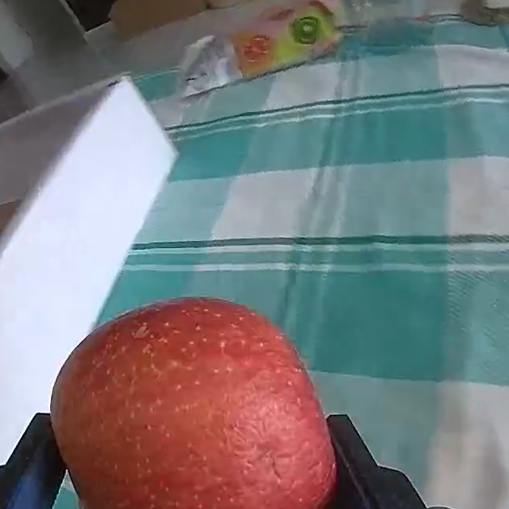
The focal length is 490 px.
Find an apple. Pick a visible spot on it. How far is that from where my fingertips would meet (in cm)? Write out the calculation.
Where the fingertips would meet: pixel (192, 431), depth ~ 12.9 cm
Apple: pixel (188, 415), depth ~ 8.3 cm
Ahead = object depth - fingertip depth = 8.3 - 12.9 = -4.6 cm
Right of the fingertips ~ -0.1 cm
Down from the fingertips ~ -1.6 cm
Distance = sqrt(ahead**2 + right**2 + down**2) = sqrt((-4.6)**2 + (-0.1)**2 + (-1.6)**2) = 4.9 cm
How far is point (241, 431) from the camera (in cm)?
8.3
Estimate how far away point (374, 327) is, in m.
0.26
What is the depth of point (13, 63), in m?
3.93
